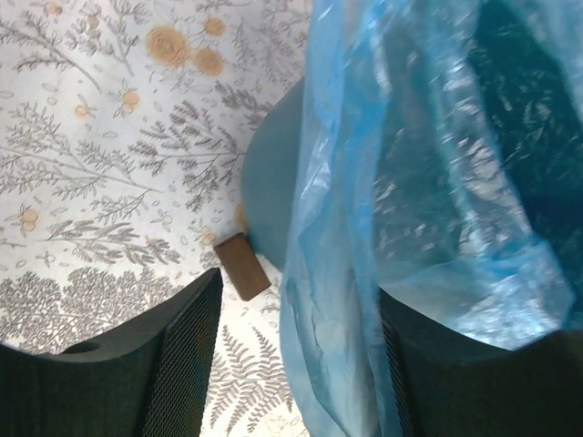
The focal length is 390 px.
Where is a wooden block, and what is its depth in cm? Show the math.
Location: (233, 250)
Endpoints: (227, 240), (258, 294)
Size in the image = sqrt((258 - 227)^2 + (294 - 240)^2) = 62 px
Real size ≈ 6.0 cm
Depth = focal length * real size / size in the image = 390 * 6.0 / 62 = 37.7 cm
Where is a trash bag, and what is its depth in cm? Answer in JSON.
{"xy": [485, 205], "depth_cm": 13.5}
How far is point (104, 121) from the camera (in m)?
0.338
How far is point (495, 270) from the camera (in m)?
0.136
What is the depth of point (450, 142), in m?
0.132
